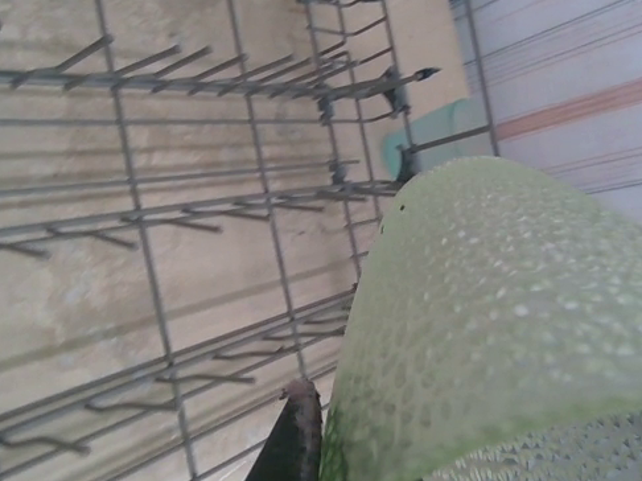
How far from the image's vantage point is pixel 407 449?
6.5 centimetres

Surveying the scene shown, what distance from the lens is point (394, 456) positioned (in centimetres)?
6.6

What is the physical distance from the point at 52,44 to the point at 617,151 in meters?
0.680

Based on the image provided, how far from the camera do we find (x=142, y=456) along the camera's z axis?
0.348 meters

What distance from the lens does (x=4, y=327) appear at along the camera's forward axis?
11.82 inches

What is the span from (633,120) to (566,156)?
0.096 m

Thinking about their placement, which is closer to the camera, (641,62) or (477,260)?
(477,260)

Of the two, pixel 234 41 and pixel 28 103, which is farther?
pixel 234 41

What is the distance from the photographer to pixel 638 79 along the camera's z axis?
658 millimetres

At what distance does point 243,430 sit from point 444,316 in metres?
0.361

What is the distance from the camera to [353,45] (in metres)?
0.574

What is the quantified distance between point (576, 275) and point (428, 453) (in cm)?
3.5

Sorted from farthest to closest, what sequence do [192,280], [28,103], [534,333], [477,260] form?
[192,280], [28,103], [477,260], [534,333]

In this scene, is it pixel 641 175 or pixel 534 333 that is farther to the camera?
pixel 641 175

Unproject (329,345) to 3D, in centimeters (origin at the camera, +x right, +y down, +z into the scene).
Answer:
(0.8, 9.8, 48.4)

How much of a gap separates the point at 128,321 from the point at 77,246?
6.1cm

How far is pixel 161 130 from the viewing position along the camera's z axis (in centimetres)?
38.8

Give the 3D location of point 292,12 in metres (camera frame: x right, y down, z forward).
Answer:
(-0.028, -0.227, 0.505)

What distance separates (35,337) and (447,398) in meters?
0.311

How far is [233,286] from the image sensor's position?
417 mm

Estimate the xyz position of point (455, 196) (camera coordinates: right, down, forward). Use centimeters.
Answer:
(3.2, -1.1, 12.4)

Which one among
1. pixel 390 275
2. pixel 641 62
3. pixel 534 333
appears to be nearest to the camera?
pixel 534 333

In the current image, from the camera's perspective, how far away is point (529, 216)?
99 mm
